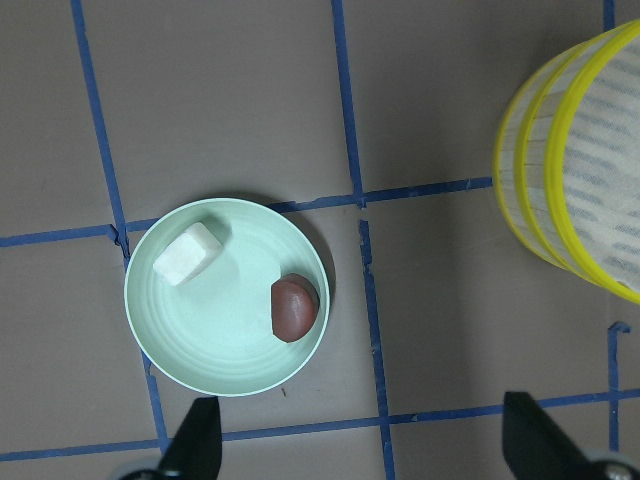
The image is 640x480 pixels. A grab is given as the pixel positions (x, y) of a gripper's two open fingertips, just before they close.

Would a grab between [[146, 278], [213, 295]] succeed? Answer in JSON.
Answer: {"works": false, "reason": "slips"}

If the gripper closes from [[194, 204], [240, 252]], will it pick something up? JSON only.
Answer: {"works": false, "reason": "slips"}

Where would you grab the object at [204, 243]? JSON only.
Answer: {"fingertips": [[171, 230], [215, 273]]}

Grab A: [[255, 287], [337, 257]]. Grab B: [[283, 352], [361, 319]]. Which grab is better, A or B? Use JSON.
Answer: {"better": "A", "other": "slips"}

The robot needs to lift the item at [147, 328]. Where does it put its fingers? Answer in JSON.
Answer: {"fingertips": [[257, 295], [334, 259]]}

